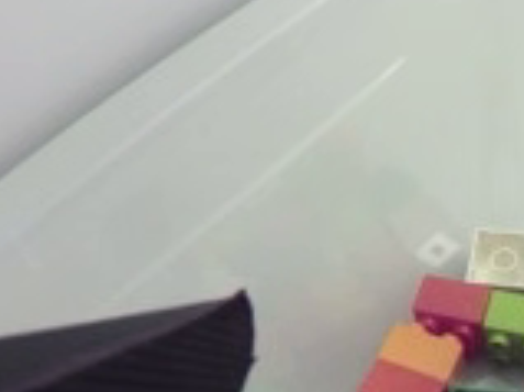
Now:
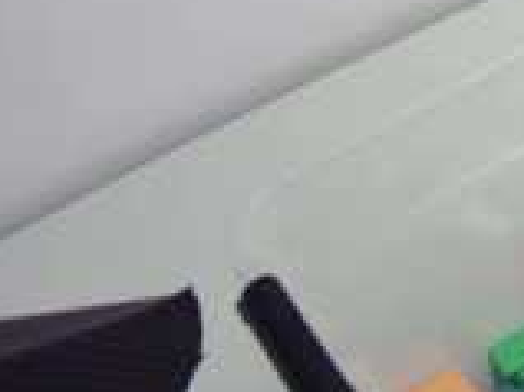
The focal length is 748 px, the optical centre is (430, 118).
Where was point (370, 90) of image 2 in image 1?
[103, 143]
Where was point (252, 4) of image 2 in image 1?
out of view
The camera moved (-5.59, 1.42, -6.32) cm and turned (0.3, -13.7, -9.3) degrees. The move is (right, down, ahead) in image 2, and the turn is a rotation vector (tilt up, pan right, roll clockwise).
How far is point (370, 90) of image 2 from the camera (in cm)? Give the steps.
Same point in image 1: (103, 143)
Lens distortion: too large to triangulate
Depth ≈ 56.2 cm
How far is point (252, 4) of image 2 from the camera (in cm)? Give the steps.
Same point in image 1: out of view, so can't triangulate
Depth ≈ 53.2 cm
